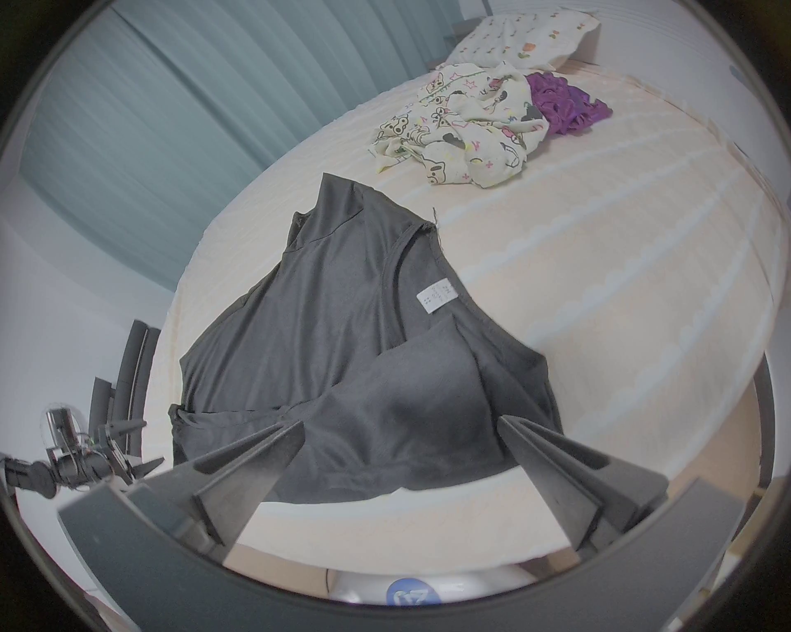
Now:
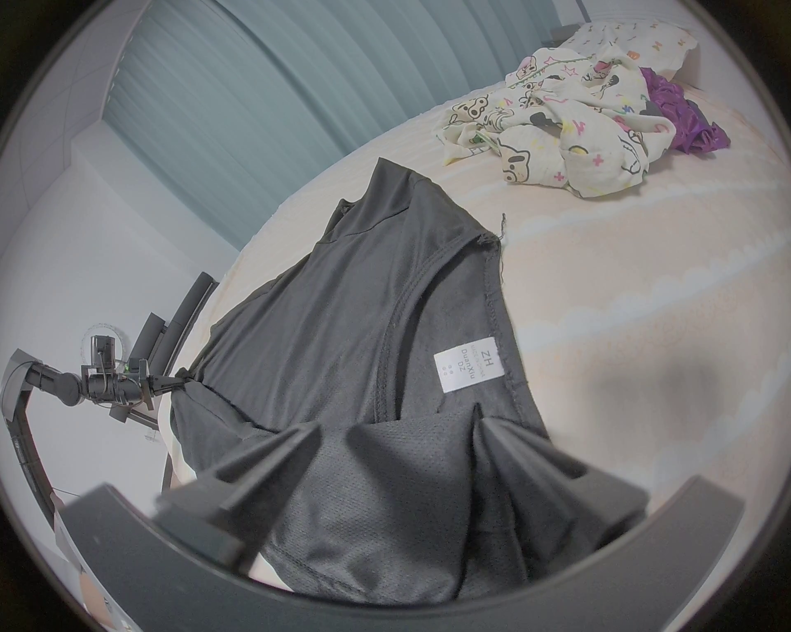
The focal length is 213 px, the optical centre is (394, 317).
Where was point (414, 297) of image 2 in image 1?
[391, 270]
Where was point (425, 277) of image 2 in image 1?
[394, 256]
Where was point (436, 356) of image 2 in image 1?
[418, 295]
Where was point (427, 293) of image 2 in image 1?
[398, 266]
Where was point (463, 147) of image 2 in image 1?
[391, 157]
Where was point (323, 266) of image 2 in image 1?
[299, 269]
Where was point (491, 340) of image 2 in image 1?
[445, 279]
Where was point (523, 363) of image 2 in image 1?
[466, 289]
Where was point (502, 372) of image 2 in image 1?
[456, 294]
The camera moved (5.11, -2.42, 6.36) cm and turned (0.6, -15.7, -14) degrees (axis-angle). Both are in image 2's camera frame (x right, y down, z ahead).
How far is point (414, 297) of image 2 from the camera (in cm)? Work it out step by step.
Same point in image 1: (391, 270)
Lens distortion: small
Without the rotation = (391, 270) rotated by (-0.6, 15.7, 14) degrees = (462, 278)
Shift in x = 462 − 414 = 48 px
Pixels from centre = 462 − 394 = 68 px
Depth = (focal length × move right − pixels from centre × move ahead) / shift = (213 × 5.11 − 68 × 6.36) / 48 = (1088.43 − 432.48) / 48 = 655.95 / 48 = 13.7 cm
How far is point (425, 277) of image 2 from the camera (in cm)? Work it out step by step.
Same point in image 1: (394, 256)
Lens distortion: small
Without the rotation = (394, 256) rotated by (-0.6, 15.7, 14) degrees = (469, 265)
Shift in x = 469 − 425 = 44 px
Pixels from centre = 469 − 394 = 75 px
Depth = (focal length × move right − pixels from centre × move ahead) / shift = (213 × 5.11 − 75 × 6.36) / 44 = (1088.43 − 477) / 44 = 611.43 / 44 = 13.9 cm
